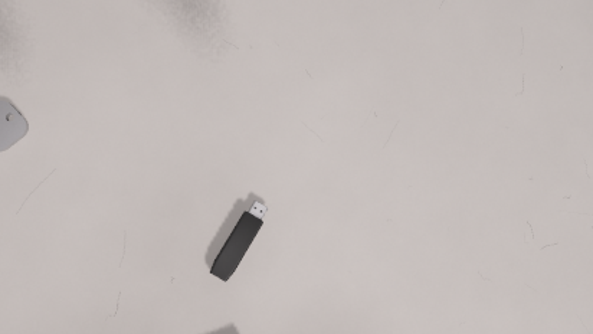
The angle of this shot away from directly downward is 8 deg.
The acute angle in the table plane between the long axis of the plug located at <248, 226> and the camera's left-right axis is 59 deg.
